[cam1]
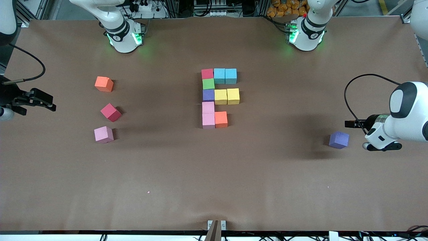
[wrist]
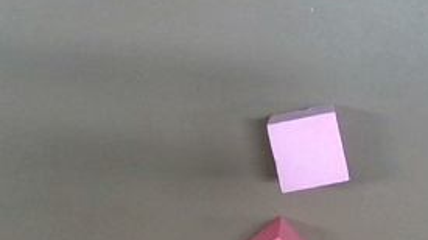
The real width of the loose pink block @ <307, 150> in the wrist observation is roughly 2.4 inches.
